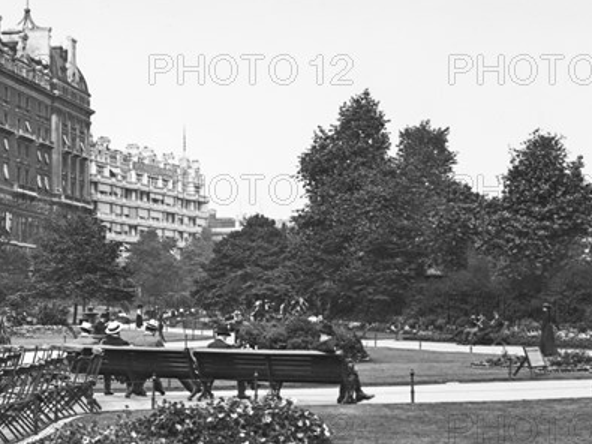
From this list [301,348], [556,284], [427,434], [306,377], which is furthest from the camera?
[556,284]

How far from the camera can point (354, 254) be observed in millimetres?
71415

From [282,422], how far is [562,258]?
5227 centimetres

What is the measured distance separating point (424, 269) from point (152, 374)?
49.1 m

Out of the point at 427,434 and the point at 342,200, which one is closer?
the point at 427,434

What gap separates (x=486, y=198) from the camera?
72.0 m

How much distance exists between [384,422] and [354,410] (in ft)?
5.61

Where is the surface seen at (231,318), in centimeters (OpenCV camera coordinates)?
(-246, 369, 4638)

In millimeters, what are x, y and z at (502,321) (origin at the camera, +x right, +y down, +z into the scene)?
(9378, 4519, 55056)

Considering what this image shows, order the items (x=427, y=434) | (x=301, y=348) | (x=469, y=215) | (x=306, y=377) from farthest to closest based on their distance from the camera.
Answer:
1. (x=469, y=215)
2. (x=301, y=348)
3. (x=306, y=377)
4. (x=427, y=434)

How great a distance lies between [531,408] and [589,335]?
2972 centimetres

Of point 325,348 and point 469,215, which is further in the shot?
point 469,215

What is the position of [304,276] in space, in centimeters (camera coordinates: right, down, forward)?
(56, 340, 7550)

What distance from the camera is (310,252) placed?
7510cm

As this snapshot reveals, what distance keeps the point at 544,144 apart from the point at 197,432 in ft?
181

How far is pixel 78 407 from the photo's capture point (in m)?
21.4

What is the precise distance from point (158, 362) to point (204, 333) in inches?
1805

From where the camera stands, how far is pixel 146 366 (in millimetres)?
22946

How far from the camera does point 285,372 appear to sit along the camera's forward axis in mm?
21168

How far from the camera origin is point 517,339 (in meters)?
50.4

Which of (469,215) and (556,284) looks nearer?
(556,284)

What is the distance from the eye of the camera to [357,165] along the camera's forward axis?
7958 centimetres

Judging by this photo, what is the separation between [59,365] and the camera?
21060 millimetres
